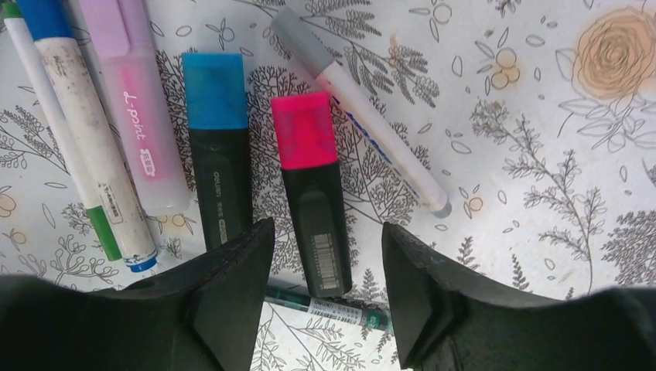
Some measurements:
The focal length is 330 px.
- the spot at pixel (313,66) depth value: 5.9 in
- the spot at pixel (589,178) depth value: 6.7 in
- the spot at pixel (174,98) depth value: 6.3 in
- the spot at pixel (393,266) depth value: 4.8 in
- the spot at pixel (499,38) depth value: 6.0 in
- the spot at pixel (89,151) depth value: 6.0 in
